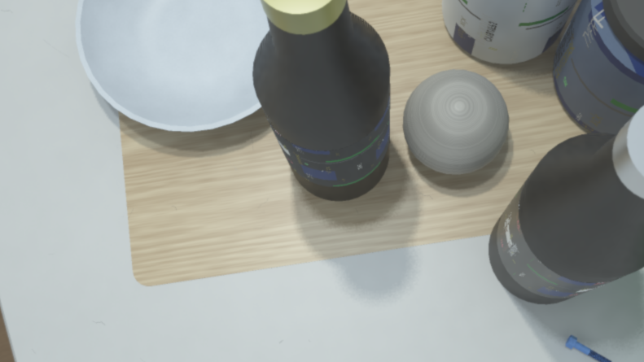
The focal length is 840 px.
What's the z-distance of the bottle at [323, 84] from the camera?
Options: 67.8cm | 32.9cm | 15.9cm | 7.7cm
32.9cm
What's the z-distance of the bolt at [587, 351] from the camera?
Options: 154.6cm | 45.9cm | 84.2cm
45.9cm
What's the z-distance of the bowl at [173, 45] from the camera?
Options: 51.8cm | 248.0cm | 113.4cm
51.8cm
What's the z-distance of the ball at [455, 121] from the camera?
Options: 80.2cm | 24.0cm | 13.1cm | 43.9cm
43.9cm
What's the z-distance of point [112, 10] from the camera?
Options: 104.4cm | 148.9cm | 51.2cm | 73.1cm
51.2cm
